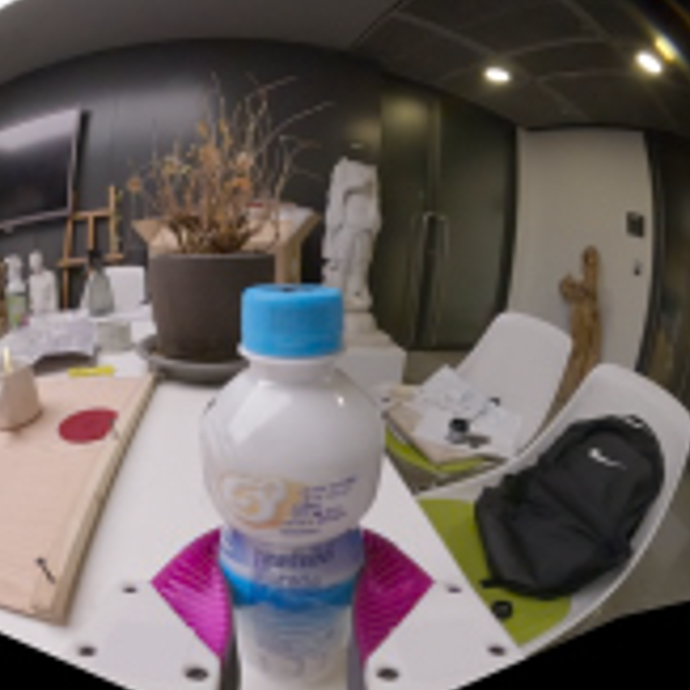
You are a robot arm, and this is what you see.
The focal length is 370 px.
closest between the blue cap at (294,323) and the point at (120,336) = blue cap at (294,323)
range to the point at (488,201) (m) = 3.43
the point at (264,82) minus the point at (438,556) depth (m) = 1.97
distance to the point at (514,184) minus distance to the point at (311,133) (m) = 0.99
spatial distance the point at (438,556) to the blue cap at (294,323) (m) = 0.28
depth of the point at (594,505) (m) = 0.53
